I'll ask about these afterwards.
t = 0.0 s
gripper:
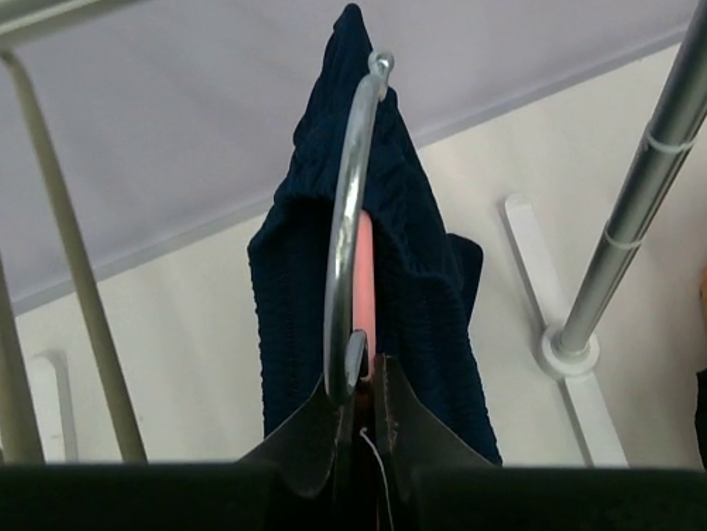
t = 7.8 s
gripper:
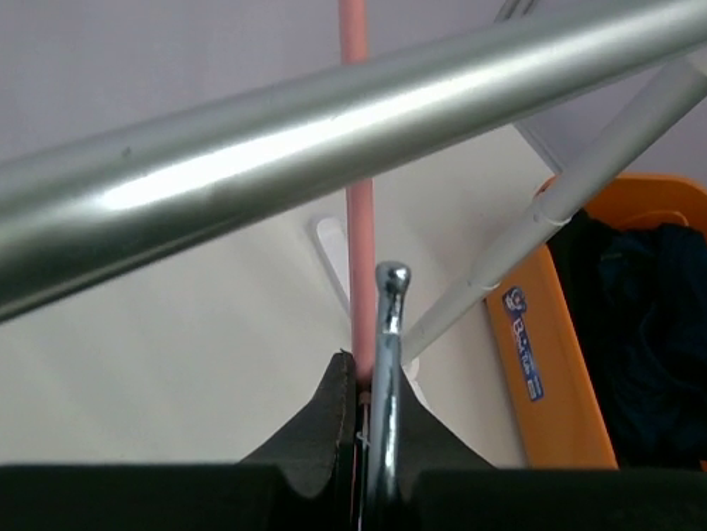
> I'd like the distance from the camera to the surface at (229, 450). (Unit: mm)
523 millimetres
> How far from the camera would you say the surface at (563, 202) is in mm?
282 millimetres
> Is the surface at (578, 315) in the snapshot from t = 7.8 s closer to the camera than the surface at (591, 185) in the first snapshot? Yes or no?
yes
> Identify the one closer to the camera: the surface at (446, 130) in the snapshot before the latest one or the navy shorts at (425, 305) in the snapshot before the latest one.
the navy shorts at (425, 305) in the snapshot before the latest one
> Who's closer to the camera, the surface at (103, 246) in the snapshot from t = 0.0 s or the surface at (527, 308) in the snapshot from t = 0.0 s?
the surface at (527, 308) in the snapshot from t = 0.0 s
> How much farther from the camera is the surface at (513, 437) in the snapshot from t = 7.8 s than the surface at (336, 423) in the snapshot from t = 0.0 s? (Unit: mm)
509 millimetres
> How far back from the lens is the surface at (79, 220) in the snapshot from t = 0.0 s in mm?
621 millimetres
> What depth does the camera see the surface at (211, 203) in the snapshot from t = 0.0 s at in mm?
679 millimetres
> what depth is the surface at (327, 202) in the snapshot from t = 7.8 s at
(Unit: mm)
679 millimetres
